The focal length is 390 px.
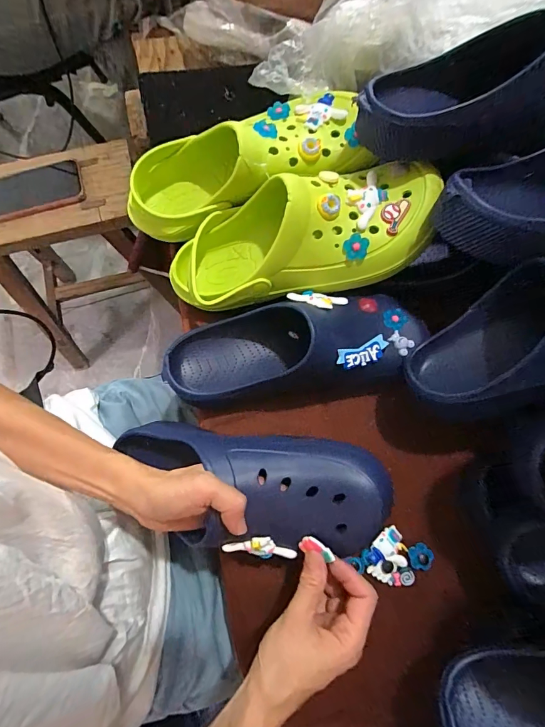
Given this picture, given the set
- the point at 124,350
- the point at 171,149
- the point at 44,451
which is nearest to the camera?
the point at 44,451

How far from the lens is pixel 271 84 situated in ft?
1.384

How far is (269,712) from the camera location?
0.919 ft

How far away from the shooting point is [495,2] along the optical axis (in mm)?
392

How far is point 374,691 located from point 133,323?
1050mm

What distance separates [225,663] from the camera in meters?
0.447

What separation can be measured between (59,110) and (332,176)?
4.869 ft

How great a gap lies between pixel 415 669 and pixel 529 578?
14.5 cm

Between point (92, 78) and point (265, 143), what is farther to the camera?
point (92, 78)

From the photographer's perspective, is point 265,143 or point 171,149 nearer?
point 265,143

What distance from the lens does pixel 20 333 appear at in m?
1.195

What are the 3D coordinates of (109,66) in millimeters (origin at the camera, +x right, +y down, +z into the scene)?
(-340, -621, 812)

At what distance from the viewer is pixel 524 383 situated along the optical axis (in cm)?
30.7

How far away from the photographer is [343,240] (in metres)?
0.383

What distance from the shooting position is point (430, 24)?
41.3 cm

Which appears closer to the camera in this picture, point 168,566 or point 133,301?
point 168,566

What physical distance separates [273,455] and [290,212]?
225 mm

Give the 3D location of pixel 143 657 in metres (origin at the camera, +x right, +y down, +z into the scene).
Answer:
(-0.138, 0.314, 0.415)

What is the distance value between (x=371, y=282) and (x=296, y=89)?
0.221 m

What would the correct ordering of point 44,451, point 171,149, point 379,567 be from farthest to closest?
point 171,149, point 379,567, point 44,451

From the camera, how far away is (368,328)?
1.305 ft

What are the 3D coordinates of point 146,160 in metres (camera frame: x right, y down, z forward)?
(-0.147, -0.238, 0.455)

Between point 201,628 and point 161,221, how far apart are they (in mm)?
471
